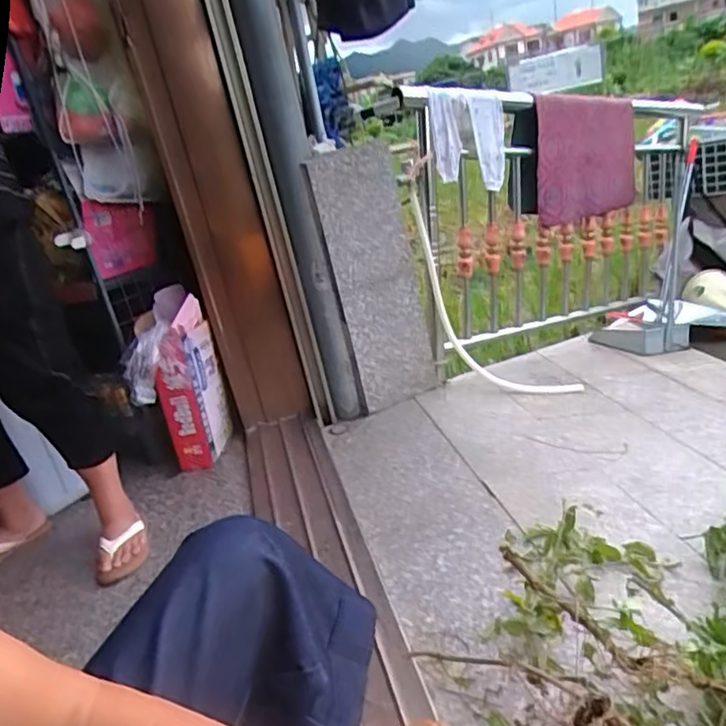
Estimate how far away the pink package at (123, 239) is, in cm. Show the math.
Edge pixels: (106, 203), (106, 280)
True size ≈ 19.6 cm
Size in the image = 280 - 203 = 77 px
Focal length ≈ 620 px
Distance from the camera = focal length × true size / size in the image = 620 × 19.6 / 77 = 157.8 cm
